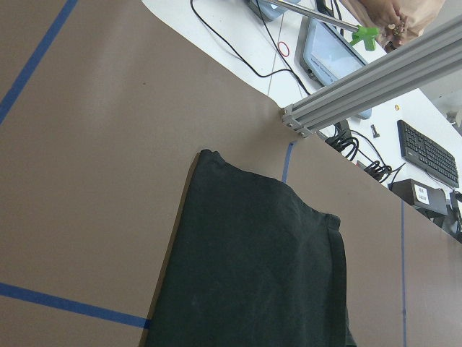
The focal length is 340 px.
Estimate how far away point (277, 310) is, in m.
0.497
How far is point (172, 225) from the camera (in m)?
0.431
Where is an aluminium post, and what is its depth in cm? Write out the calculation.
Position in the image: (375, 80)
Edge pixels: (369, 63), (389, 100)
Apparent span = √((389 - 369)² + (100 - 63)²) = 42 px
Actual span ≈ 6.5 cm
Depth = focal length × actual span / apparent span = 340 × 6.5 / 42 = 52.6 cm
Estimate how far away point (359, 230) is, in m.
0.688
